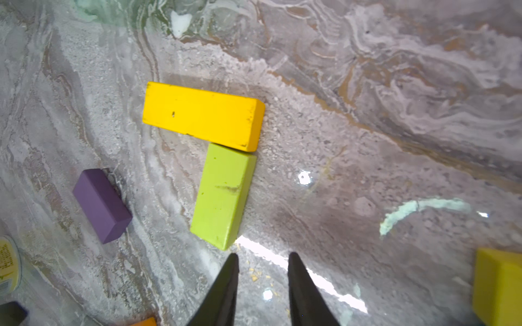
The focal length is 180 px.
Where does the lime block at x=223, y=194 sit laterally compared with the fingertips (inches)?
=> 1in to the left
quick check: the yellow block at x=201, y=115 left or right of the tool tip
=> left
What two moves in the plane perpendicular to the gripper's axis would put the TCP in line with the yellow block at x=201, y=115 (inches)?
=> 2in to the left and 2in up
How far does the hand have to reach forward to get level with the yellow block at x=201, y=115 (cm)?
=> 6cm
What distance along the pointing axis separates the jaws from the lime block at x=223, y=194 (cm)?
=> 3cm
